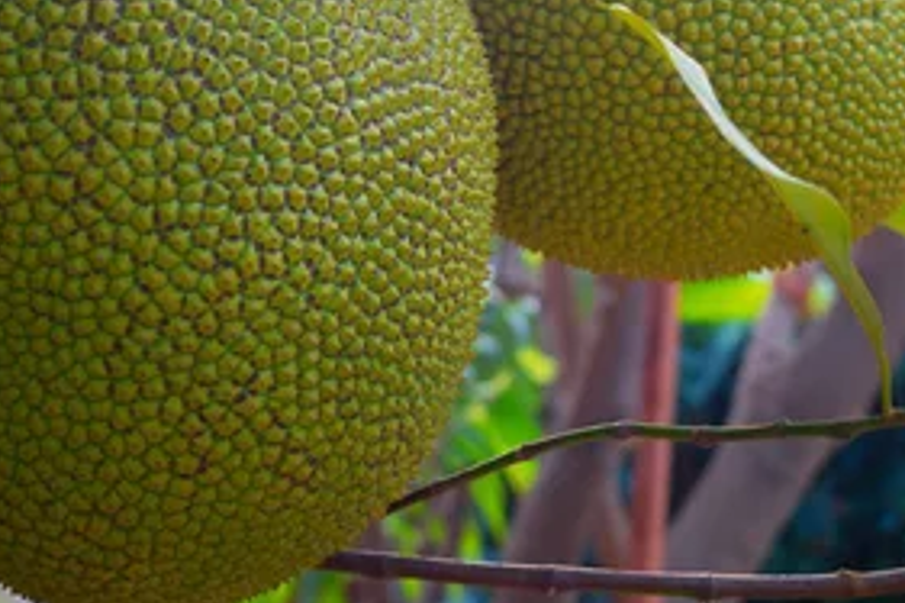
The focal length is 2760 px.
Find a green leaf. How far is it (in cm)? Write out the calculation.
Location: (787, 188)
Endpoints: (619, 4), (890, 407)
Size in pixels = √((890 - 619)² + (407 - 4)²) = 486 px
Physical size ≈ 16.0 cm
Distance = focal length · physical size / size in pixels = 2760 · 16.0 / 486 = 90.9 cm
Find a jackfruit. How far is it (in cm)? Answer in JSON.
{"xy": [95, 156], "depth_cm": 99.5}
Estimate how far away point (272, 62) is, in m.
1.03
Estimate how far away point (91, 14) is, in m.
1.01
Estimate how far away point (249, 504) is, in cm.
101.6
